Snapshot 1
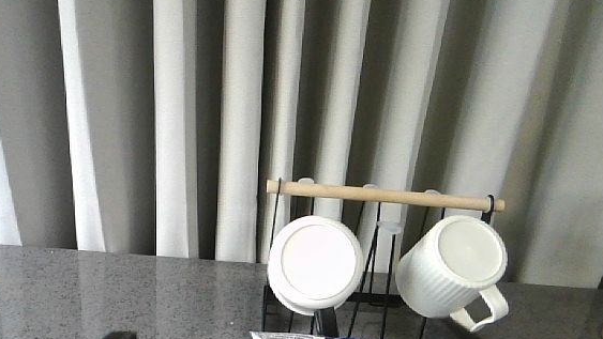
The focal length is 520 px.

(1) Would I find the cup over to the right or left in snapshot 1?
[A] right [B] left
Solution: [A] right
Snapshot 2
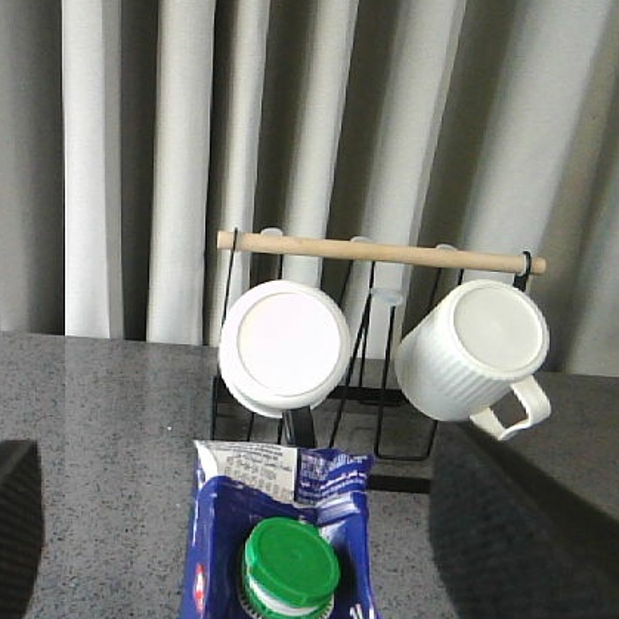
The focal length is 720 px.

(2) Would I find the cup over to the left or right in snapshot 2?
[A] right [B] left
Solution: [A] right
